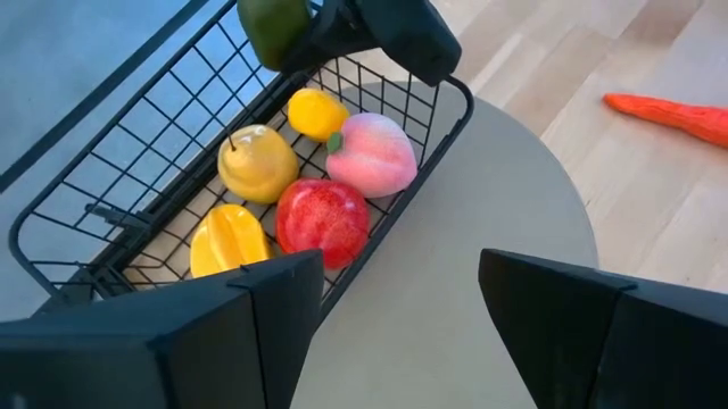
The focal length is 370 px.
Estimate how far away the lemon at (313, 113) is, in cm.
37.0
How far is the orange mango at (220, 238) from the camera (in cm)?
31.9
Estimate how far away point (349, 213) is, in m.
0.306
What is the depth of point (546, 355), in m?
0.083
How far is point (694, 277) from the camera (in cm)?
32.3
